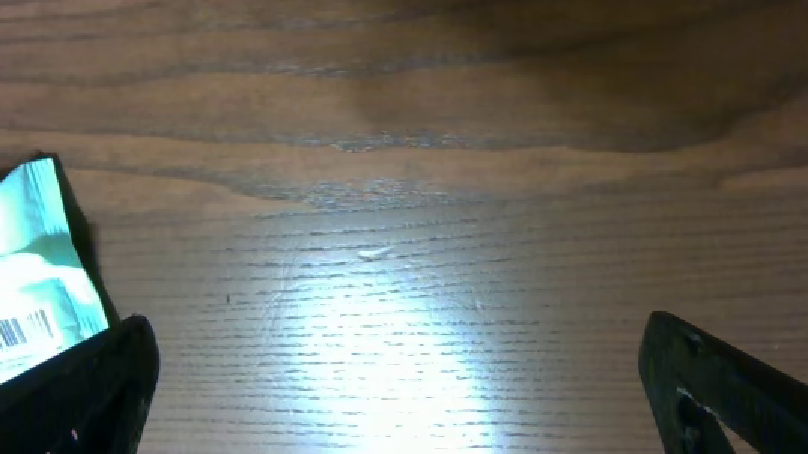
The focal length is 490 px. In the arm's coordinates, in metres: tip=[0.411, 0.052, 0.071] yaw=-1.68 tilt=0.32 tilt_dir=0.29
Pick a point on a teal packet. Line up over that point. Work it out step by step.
Teal packet: pixel (8, 304)
Spot straight below the gripper: (419, 248)
Error right in the image ≈ -0.153 m
Error up in the image ≈ -0.025 m
Image right, in the arm's axes = (cos(yaw), sin(yaw)) = (cos(-1.68), sin(-1.68)) = (-0.109, -0.994)
Image up, in the arm's axes = (-sin(yaw), cos(yaw)) = (0.994, -0.109)
Move = error right * image right + error up * image up = -0.153 * (-0.109, -0.994) + (-0.025) * (0.994, -0.109) = (-0.008, 0.155) m
New position = tip + move = (0.411, 0.052) + (-0.008, 0.155) = (0.403, 0.207) m
Length of the move = sqrt((-0.008)^2 + 0.155^2) = 0.155 m
Lined up before moving (within 0.02 m)? 0.155 >= 0.02, so no
